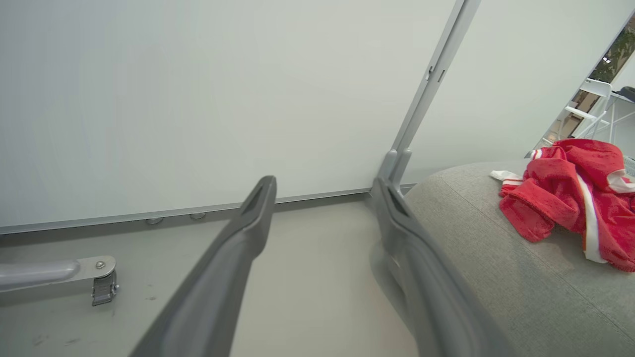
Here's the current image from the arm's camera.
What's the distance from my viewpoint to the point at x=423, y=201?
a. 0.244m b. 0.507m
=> b.
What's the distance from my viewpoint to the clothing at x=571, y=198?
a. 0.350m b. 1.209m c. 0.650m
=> a.
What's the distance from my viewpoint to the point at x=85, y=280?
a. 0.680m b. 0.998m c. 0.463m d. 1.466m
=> c.
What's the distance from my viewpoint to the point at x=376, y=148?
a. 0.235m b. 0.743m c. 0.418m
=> b.
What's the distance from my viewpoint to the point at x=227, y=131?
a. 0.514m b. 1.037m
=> a.
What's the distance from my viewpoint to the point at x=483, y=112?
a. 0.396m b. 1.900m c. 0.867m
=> c.
